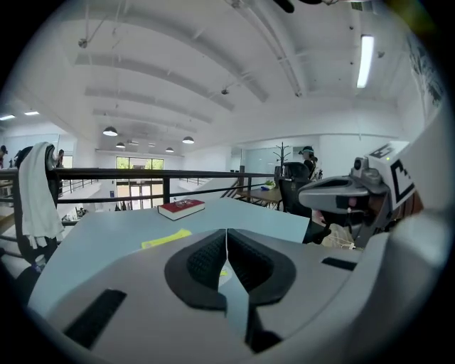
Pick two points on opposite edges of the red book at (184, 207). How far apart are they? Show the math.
True span ≈ 28.8 cm
Edge pixels: (160, 214), (204, 203)
Span in pixels = sqrt((204 - 160)^2 + (214 - 203)^2) = 45 px
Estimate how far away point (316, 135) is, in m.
2.373
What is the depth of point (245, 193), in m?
1.557
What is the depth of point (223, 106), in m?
3.695
